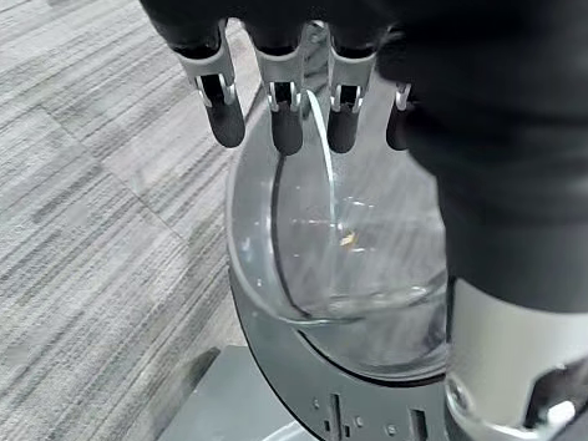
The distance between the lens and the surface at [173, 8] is 3.2 in.
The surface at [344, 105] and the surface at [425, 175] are 7.8 in apart.
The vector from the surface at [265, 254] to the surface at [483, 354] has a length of 14.9 in.
